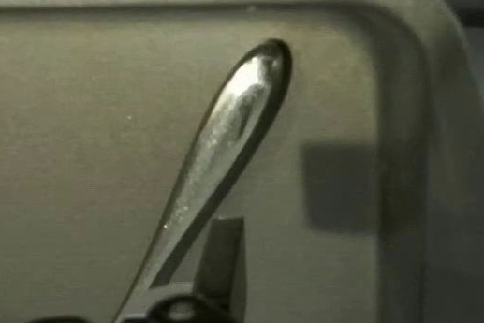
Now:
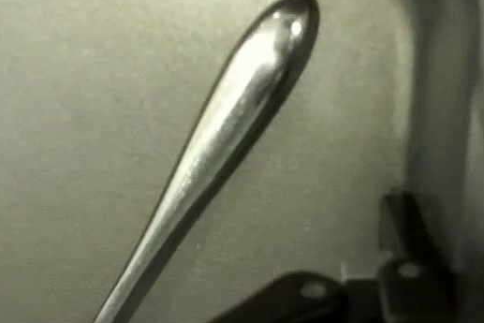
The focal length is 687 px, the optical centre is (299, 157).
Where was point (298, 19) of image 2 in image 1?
moved
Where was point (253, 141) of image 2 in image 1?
moved
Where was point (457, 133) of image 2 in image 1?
moved
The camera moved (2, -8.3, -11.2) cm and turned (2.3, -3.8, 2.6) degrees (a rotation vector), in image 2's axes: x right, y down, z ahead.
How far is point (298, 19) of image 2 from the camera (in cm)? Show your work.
Same point in image 1: it moved, so can't triangulate
Estimated depth ≈ 15.4 cm
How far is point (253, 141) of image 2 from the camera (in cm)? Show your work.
Same point in image 1: it moved, so can't triangulate
Estimated depth ≈ 17.3 cm
